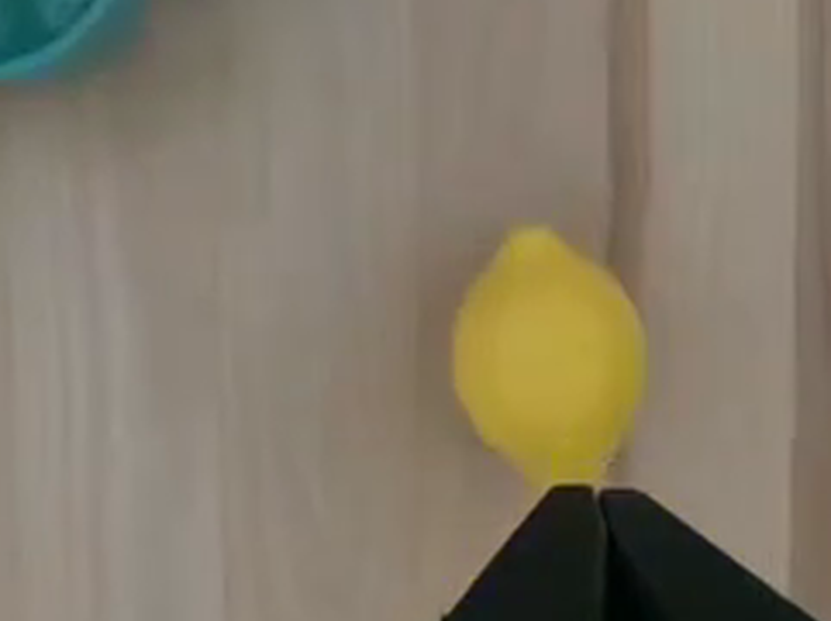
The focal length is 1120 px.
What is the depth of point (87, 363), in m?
0.26
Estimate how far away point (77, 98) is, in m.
0.25
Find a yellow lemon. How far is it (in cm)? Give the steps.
Location: (546, 339)
Edge pixels: (489, 446), (609, 277)
Size in the image = √((609 − 489)² + (446 − 277)²) = 207 px
Actual size ≈ 4.4 cm
Depth = focal length × actual size / size in the image = 1120 × 4.4 / 207 = 23.8 cm
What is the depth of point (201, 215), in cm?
25.9
